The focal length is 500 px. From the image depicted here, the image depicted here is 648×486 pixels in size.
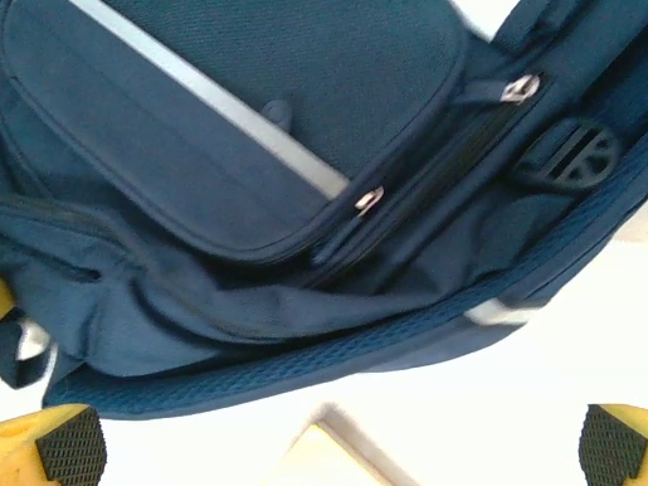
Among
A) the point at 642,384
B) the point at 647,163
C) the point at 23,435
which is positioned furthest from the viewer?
the point at 642,384

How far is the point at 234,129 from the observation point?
22.0 cm

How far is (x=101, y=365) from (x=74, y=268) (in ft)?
0.15

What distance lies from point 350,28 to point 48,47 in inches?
6.24

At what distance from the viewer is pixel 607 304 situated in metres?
0.22

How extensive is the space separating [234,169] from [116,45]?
0.09 m

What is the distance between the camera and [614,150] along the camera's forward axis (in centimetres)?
17.5

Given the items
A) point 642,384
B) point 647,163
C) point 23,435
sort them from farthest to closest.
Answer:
1. point 642,384
2. point 647,163
3. point 23,435

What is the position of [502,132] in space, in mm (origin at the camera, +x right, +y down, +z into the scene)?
(71, -44, 194)

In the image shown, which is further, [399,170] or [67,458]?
[399,170]

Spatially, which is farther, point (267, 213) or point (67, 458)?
point (267, 213)

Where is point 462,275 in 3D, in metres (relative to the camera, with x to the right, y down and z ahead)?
(0.053, 0.012, 0.189)

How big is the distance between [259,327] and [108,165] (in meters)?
0.11

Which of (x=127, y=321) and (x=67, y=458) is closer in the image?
(x=67, y=458)

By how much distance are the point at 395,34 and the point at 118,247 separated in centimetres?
14.9

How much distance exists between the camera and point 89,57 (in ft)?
0.81

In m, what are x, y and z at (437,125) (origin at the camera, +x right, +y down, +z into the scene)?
(0.046, -0.048, 0.201)

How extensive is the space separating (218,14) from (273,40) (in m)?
0.03

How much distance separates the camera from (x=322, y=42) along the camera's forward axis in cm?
21.3

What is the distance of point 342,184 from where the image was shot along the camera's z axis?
0.20 meters

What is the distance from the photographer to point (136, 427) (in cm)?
26.2

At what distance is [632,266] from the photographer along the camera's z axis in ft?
0.71

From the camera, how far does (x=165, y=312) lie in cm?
21.1
